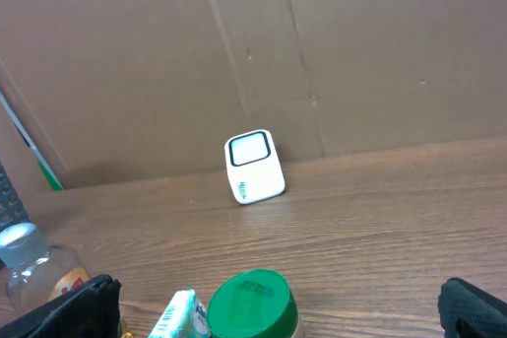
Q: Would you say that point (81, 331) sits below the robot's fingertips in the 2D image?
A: Yes
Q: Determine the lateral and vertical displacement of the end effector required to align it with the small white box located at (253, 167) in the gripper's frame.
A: 6.0 cm to the left / 13.7 cm down
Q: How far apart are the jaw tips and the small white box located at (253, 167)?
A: About 44.6 cm
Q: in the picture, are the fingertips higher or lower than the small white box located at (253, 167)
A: Lower
